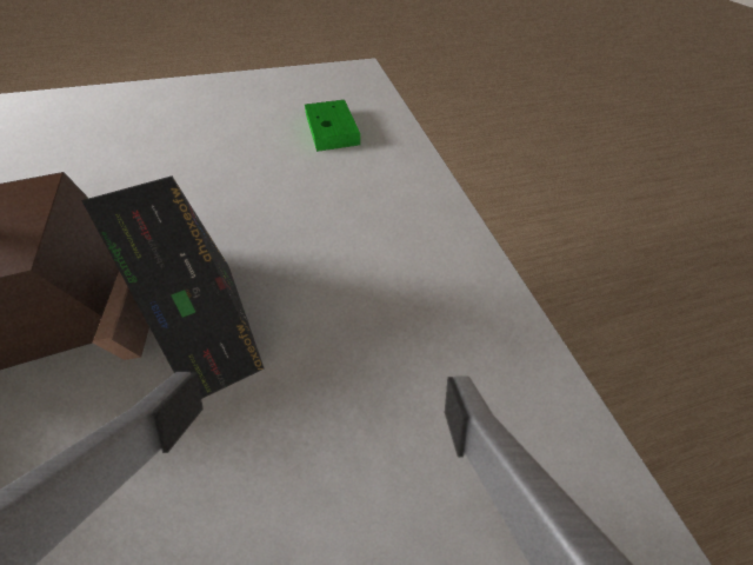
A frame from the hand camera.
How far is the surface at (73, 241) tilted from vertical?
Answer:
around 0 degrees
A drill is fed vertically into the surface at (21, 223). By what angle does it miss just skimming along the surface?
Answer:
around 90 degrees
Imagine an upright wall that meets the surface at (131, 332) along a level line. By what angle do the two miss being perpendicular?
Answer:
around 90 degrees
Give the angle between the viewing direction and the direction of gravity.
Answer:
around 35 degrees
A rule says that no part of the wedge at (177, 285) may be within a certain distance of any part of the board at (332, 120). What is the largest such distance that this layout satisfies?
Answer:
around 16.1 cm
